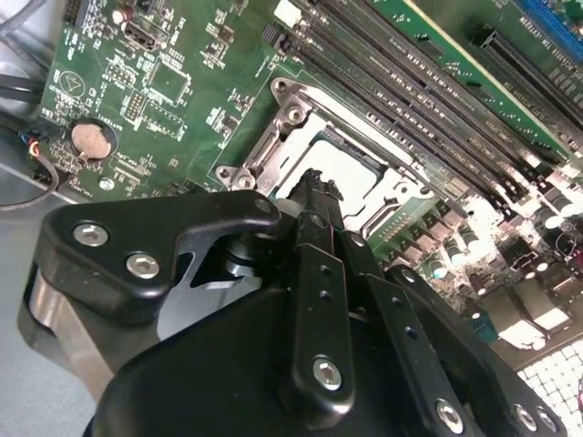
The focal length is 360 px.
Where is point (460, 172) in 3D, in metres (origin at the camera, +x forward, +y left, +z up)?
(0.186, -0.088, 0.023)

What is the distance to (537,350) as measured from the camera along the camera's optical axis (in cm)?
21.4

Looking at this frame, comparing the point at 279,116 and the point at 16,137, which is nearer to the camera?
the point at 279,116

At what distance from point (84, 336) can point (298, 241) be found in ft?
0.193

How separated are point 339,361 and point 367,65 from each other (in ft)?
0.444

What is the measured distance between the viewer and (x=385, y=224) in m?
0.209

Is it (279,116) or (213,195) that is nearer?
(213,195)

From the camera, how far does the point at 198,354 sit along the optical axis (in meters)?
0.063

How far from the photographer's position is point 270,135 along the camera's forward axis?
0.177 meters

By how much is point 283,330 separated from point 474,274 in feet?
0.625

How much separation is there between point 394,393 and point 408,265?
0.153 m

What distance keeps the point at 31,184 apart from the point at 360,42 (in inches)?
7.40

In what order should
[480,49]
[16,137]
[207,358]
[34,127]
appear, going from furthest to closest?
[16,137] → [34,127] → [480,49] → [207,358]

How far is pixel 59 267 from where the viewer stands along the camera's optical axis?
66 mm

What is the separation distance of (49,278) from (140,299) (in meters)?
0.019

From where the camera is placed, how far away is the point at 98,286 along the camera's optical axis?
0.214 ft

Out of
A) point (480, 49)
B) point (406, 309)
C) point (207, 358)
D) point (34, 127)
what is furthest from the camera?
point (34, 127)

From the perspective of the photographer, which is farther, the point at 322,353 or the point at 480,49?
the point at 480,49

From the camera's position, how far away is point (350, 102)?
0.171 m

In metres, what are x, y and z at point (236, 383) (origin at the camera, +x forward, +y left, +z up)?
(0.061, 0.009, -0.028)

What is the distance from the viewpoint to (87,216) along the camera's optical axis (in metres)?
0.074

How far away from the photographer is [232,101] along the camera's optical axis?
0.575ft

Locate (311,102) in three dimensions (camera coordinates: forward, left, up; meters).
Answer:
(0.170, -0.010, 0.054)
